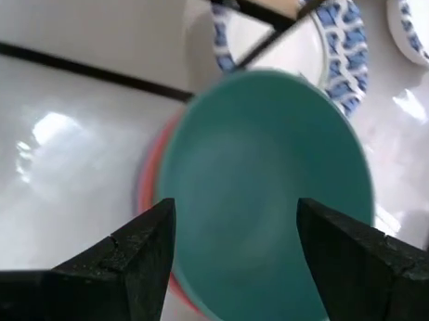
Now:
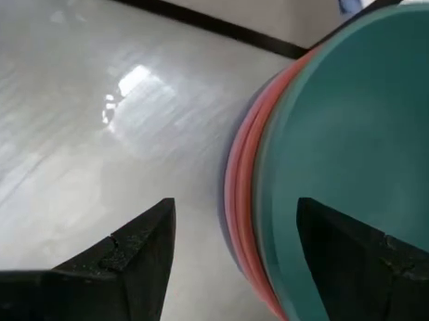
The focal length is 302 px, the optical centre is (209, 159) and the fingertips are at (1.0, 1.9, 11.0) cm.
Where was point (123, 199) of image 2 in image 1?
[50, 239]
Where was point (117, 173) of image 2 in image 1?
[39, 214]
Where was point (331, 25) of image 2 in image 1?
[217, 76]
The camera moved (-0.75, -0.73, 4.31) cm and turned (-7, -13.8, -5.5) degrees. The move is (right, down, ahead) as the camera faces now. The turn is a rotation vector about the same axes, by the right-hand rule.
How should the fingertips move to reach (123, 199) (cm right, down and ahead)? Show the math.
In image 1: (50, 239)
Lens distortion: small
With the camera's turn undone = (50, 239) rotated by (7, 13.8, 5.5) degrees = (132, 185)
Shift in y = 185 - 199 = -14 px
Pixels from centre = 185 - 159 = 26 px
Depth = (focal length * move down - pixels from centre * move ahead) / shift = (302 * (-0.73) - 26 * 4.31) / (-14) = (-220.46 - 112.06) / (-14) = -332.52 / (-14) = 23.8 cm
Right of the camera = (x - centre x) * depth / focal length = (123 - 209) * 23.8 / 302 = -6.8 cm
Down from the camera = (y - centre y) * depth / focal length = (199 - 159) * 23.8 / 302 = 3.2 cm
From the fingertips = (right, down, depth) - fingertips = (-6.8, 3.2, 23.8) - (1.0, 1.9, 11.0) = (-7.8, 1.3, 12.8) cm
Between the fingers? no
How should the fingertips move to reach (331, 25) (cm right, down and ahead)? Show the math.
In image 1: (217, 76)
Lens distortion: small
With the camera's turn undone = (217, 76) rotated by (7, 13.8, 5.5) degrees = (304, 35)
Shift in x = 304 - 331 = -27 px
Pixels from centre = 304 - 209 = 95 px
Depth = (focal length * move right - pixels from centre * move ahead) / shift = (302 * (-0.75) - 95 * 4.31) / (-27) = (-226.5 - 409.45) / (-27) = -635.95 / (-27) = 23.6 cm
Right of the camera: about 9.6 cm
Down from the camera: about -10.6 cm
From the fingertips = (right, down, depth) - fingertips = (9.6, -10.6, 23.6) - (1.0, 1.9, 11.0) = (8.6, -12.5, 12.6) cm
Between the fingers? no
